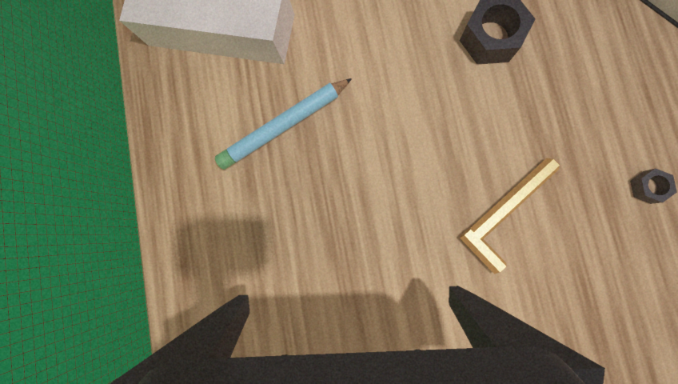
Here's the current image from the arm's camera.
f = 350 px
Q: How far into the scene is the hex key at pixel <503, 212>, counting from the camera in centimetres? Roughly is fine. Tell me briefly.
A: Its depth is about 19 centimetres.
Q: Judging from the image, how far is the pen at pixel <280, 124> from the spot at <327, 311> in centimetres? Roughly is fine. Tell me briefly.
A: Just about 11 centimetres.
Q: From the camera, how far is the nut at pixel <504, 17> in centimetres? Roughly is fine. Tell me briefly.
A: About 20 centimetres from the camera.
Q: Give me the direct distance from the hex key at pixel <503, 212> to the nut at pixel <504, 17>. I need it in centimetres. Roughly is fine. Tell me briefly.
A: Roughly 11 centimetres.
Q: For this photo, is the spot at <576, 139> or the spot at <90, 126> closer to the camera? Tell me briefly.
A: The closer one is the spot at <576, 139>.
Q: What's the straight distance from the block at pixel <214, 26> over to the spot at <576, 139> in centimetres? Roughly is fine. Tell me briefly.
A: The distance is about 22 centimetres.
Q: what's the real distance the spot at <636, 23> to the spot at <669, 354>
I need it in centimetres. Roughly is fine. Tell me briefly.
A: Around 19 centimetres, point to point.
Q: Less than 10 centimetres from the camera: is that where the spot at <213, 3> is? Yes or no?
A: No
